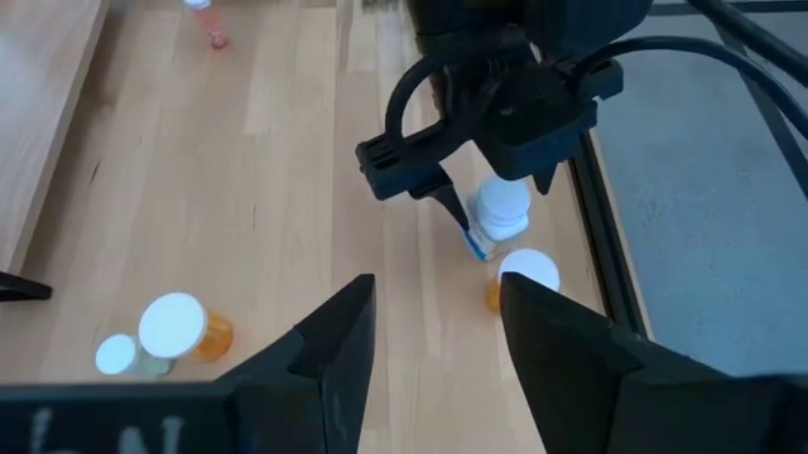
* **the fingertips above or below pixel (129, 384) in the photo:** Above.
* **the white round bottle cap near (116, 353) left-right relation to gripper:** Left.
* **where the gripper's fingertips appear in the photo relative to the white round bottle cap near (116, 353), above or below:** Above.
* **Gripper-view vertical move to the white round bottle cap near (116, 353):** Down.
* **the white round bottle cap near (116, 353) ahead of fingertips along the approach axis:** 13.5 cm.
